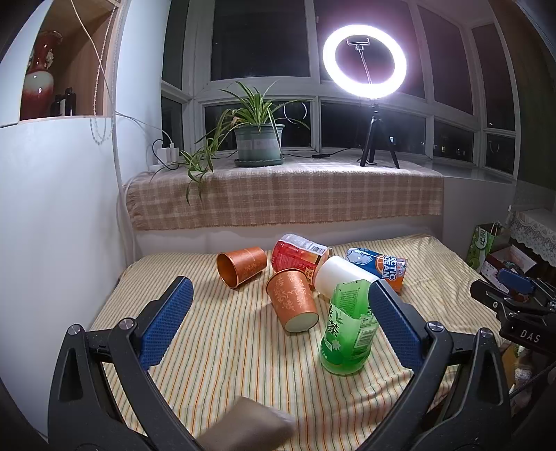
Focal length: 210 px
* **farther from lens, the checked-cloth ledge at pixel [285, 194] or the white cup at pixel [339, 276]:** checked-cloth ledge
* **the striped cloth table at pixel [226, 347] depth estimate (centimetres):** 26.5
* **the orange patterned cup at pixel [294, 300] camera range (centimetres):** 28.5
* **the green tea cup at pixel [348, 330] distance from lens (centimetres):** 18.7
* **measured depth of the point at [154, 213] (centimetres):** 49.8
* **depth reading for the tripod at pixel [373, 126] (centimetres):** 53.9
* **depth reading for the potted plant at pixel [259, 139] (centimetres):** 54.9
